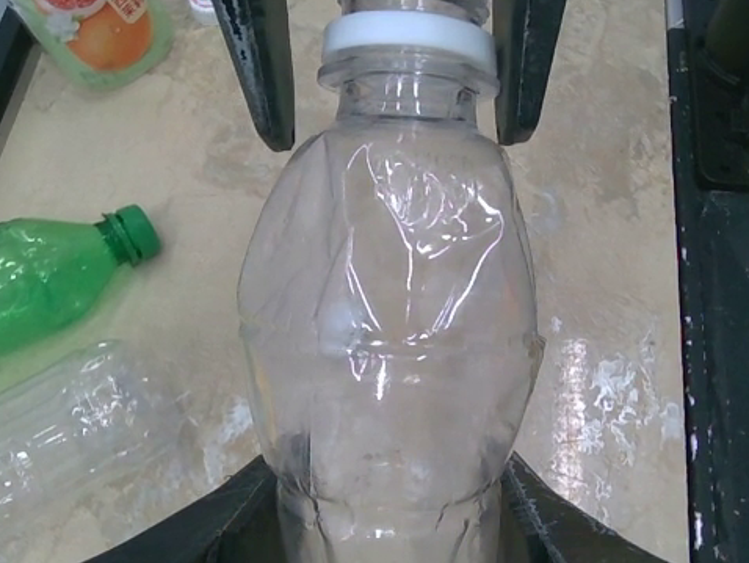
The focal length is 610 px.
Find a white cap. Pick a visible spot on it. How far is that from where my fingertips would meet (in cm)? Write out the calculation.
Where the fingertips would meet: pixel (393, 455), depth ≈ 14.8 cm
White cap: pixel (464, 39), depth ≈ 9.7 cm
Forward = object depth - fingertip depth = 9.7 - 14.8 = -5.1 cm
Right of the fingertips ≈ 1.4 cm
Down from the fingertips ≈ -7.5 cm
Straight-line distance = sqrt(forward^2 + right^2 + down^2) = sqrt((-5.1)^2 + 1.4^2 + (-7.5)^2) = 9.2 cm
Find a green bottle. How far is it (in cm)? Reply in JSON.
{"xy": [7, 286], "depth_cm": 30.1}
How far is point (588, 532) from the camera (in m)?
0.090
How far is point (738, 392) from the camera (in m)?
0.330
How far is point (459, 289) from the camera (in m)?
0.091
